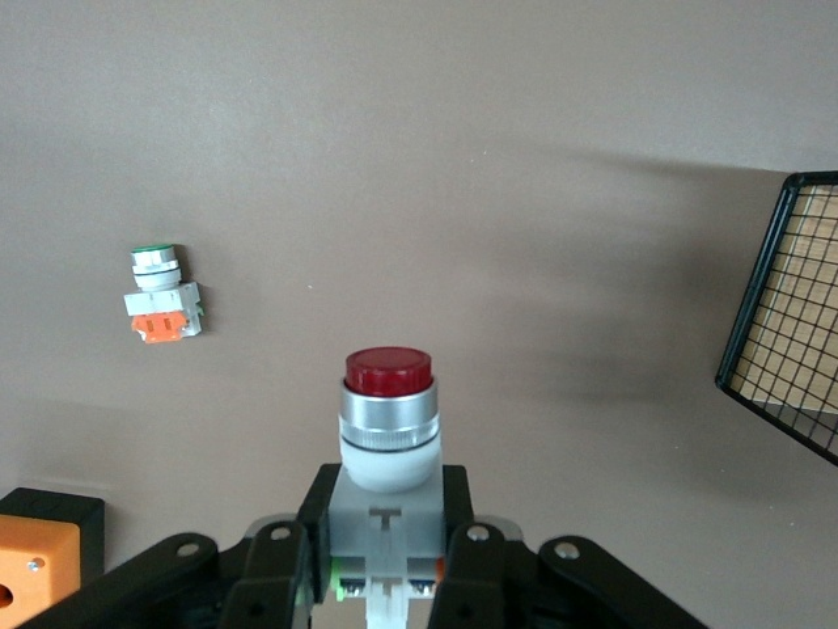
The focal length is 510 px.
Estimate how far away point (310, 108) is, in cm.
32.6
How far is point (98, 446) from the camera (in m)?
0.389
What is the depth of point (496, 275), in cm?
35.6
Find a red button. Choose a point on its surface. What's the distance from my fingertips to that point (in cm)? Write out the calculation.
Where the fingertips would meet: pixel (391, 512), depth ≈ 16.4 cm
Red button: pixel (380, 372), depth ≈ 13.0 cm
Forward = object depth − fingertip depth = 13.0 − 16.4 = -3.4 cm
Right of the fingertips ≈ -0.1 cm
Down from the fingertips ≈ -4.9 cm
Total distance = √(forward² + right² + down²) = √((-3.4)² + (-0.1)² + (-4.9)²) = 6.0 cm
